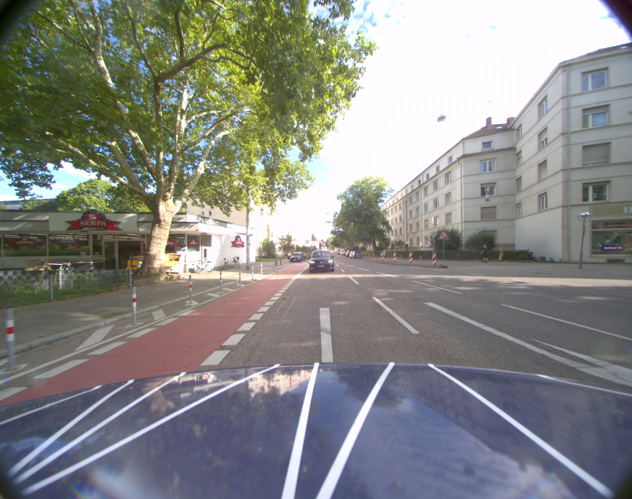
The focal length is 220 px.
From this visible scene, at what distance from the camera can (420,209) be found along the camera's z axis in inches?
1692

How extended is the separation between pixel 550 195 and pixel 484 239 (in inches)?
243

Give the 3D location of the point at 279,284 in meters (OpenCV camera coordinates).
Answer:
(-2.00, 1.71, 11.76)

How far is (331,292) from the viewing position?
29.2 ft

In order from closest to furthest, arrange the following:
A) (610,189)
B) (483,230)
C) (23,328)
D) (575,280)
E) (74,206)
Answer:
(23,328), (575,280), (610,189), (483,230), (74,206)

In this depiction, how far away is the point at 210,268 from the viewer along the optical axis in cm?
1691

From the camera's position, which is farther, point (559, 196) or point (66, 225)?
point (559, 196)

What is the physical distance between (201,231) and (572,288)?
720 inches

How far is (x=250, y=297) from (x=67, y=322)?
4.86 metres

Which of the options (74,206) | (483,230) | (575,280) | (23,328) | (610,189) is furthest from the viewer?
(74,206)

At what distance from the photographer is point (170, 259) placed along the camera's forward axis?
15.3m

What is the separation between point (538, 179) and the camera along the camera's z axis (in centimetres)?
2205

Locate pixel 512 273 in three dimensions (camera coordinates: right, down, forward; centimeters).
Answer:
(1225, 131, 1391)

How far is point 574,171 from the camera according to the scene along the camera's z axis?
18240 millimetres

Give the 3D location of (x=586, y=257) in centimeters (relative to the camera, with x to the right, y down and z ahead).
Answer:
(2191, 45, 1810)

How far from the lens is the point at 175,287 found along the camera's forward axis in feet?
34.8

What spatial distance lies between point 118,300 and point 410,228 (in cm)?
4921

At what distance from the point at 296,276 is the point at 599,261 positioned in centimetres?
2418

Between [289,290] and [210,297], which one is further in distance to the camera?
[289,290]

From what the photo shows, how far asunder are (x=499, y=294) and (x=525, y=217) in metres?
24.4

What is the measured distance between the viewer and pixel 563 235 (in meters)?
18.6

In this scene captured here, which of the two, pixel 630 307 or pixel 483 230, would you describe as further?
pixel 483 230

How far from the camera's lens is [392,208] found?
61425 mm
